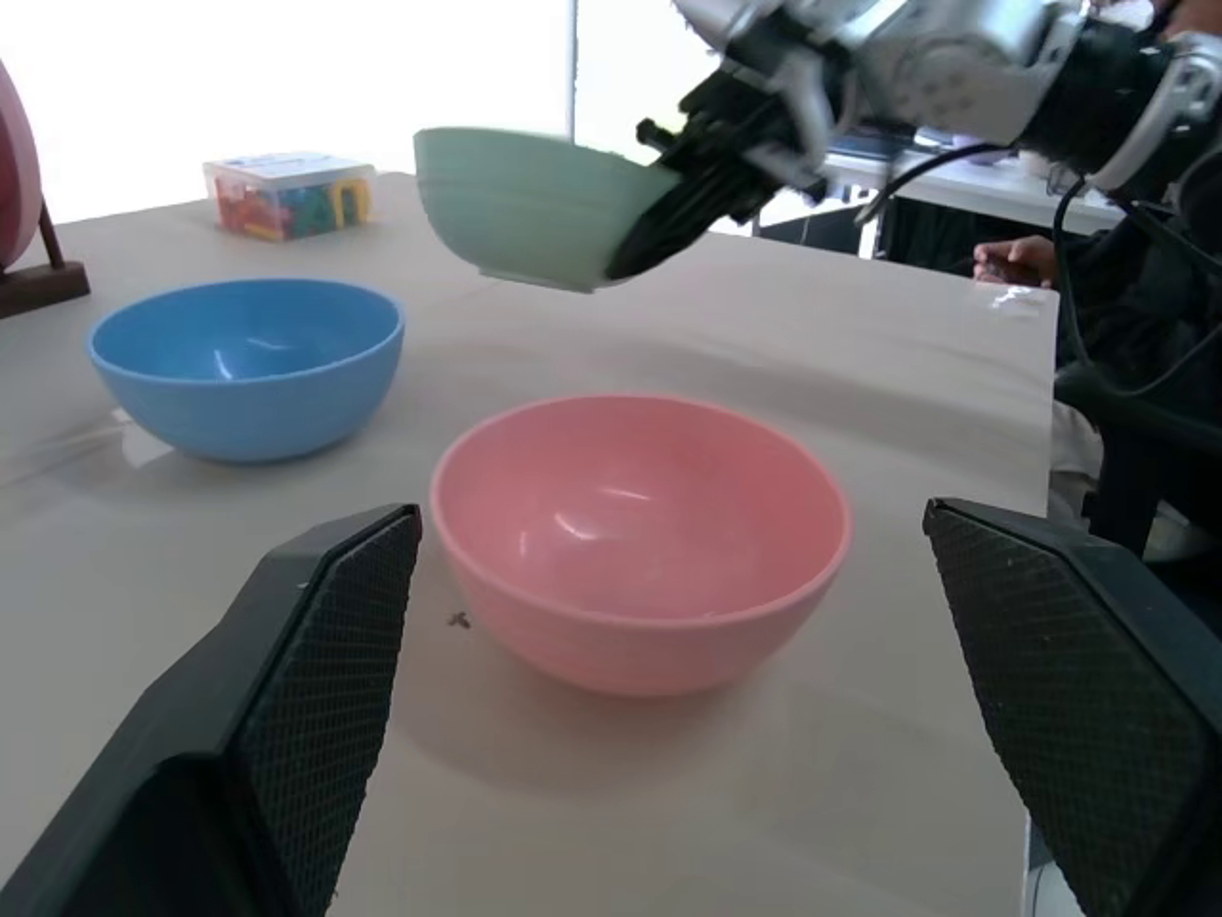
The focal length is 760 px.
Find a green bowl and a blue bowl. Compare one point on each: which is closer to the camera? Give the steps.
Green bowl: pixel (579, 201), depth ≈ 33.5 cm
Blue bowl: pixel (298, 335), depth ≈ 41.5 cm
Depths: 33.5 < 41.5
Closer to the camera: green bowl
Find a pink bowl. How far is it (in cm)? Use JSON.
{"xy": [642, 543], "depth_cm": 30.0}
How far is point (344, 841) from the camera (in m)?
0.07
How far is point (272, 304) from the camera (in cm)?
41.3
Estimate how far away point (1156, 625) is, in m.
0.07
